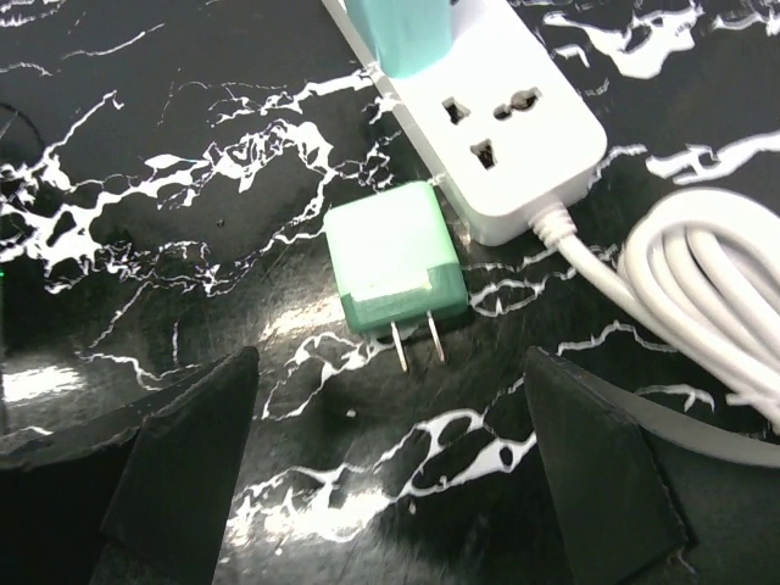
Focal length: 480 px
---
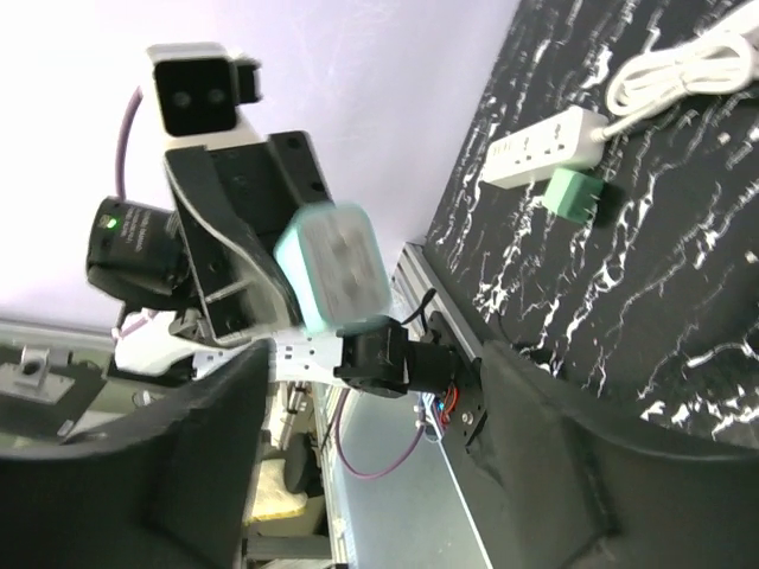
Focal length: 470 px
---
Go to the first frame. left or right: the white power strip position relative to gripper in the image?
right
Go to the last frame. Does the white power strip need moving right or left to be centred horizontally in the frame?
left
